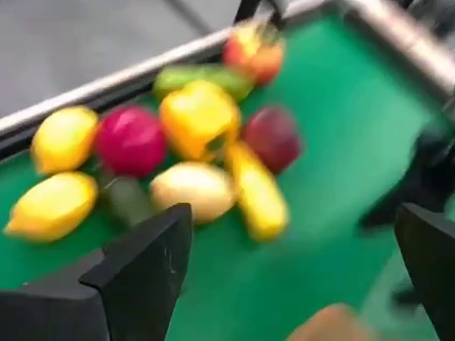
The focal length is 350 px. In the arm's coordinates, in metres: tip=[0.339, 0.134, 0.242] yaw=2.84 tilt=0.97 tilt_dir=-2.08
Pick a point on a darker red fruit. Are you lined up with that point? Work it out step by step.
Darker red fruit: pixel (271, 137)
Where the gripper would land if lowered straight down: (196, 330)
Gap right in the image ≈ 0.055 m
Gap up in the image ≈ 0.194 m
Image right, in the arm's axes = (cos(yaw), sin(yaw)) = (cos(2.84), sin(2.84)) = (-0.955, 0.297)
Image up, in the arm's axes = (-sin(yaw), cos(yaw)) = (-0.297, -0.955)
Move = gap right * image right + gap up * image up = 0.055 * (-0.955, 0.297) + 0.194 * (-0.297, -0.955) = (-0.110, -0.169) m
Goal = tip + move = (0.339, 0.134) + (-0.110, -0.169) = (0.229, -0.035) m
Distance to move = sqrt((-0.110)^2 + (-0.169)^2) = 0.202 m
Lined up (within 0.02 m)? 0.202 >= 0.02, so no
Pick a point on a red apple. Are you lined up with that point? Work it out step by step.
Red apple: pixel (131, 139)
Where the gripper would land if lowered straight down: (196, 330)
Gap right in the image ≈ -0.088 m
Gap up in the image ≈ 0.155 m
Image right, in the arm's axes = (cos(yaw), sin(yaw)) = (cos(2.84), sin(2.84)) = (-0.955, 0.297)
Image up, in the arm's axes = (-sin(yaw), cos(yaw)) = (-0.297, -0.955)
Move = gap right * image right + gap up * image up = -0.088 * (-0.955, 0.297) + 0.155 * (-0.297, -0.955) = (0.038, -0.174) m
Goal = tip + move = (0.339, 0.134) + (0.038, -0.174) = (0.377, -0.040) m
Distance to move = sqrt(0.038^2 + (-0.174)^2) = 0.178 m
Lined up (within 0.02 m)? 0.178 >= 0.02, so no
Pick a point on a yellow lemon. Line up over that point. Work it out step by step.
Yellow lemon: pixel (65, 138)
Where the gripper would land if lowered straight down: (196, 330)
Gap right in the image ≈ -0.146 m
Gap up in the image ≈ 0.149 m
Image right, in the arm's axes = (cos(yaw), sin(yaw)) = (cos(2.84), sin(2.84)) = (-0.955, 0.297)
Image up, in the arm's axes = (-sin(yaw), cos(yaw)) = (-0.297, -0.955)
Move = gap right * image right + gap up * image up = -0.146 * (-0.955, 0.297) + 0.149 * (-0.297, -0.955) = (0.095, -0.186) m
Goal = tip + move = (0.339, 0.134) + (0.095, -0.186) = (0.434, -0.052) m
Distance to move = sqrt(0.095^2 + (-0.186)^2) = 0.209 m
Lined up to begin with (within 0.02 m)? 0.209 >= 0.02, so no
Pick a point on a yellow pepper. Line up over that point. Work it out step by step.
Yellow pepper: pixel (200, 117)
Where the gripper would land if lowered straight down: (196, 330)
Gap right in the image ≈ -0.027 m
Gap up in the image ≈ 0.189 m
Image right, in the arm's axes = (cos(yaw), sin(yaw)) = (cos(2.84), sin(2.84)) = (-0.955, 0.297)
Image up, in the arm's axes = (-sin(yaw), cos(yaw)) = (-0.297, -0.955)
Move = gap right * image right + gap up * image up = -0.027 * (-0.955, 0.297) + 0.189 * (-0.297, -0.955) = (-0.030, -0.189) m
Goal = tip + move = (0.339, 0.134) + (-0.030, -0.189) = (0.309, -0.055) m
Distance to move = sqrt((-0.030)^2 + (-0.189)^2) = 0.191 m
Lined up to begin with (within 0.02 m)? 0.191 >= 0.02, so no
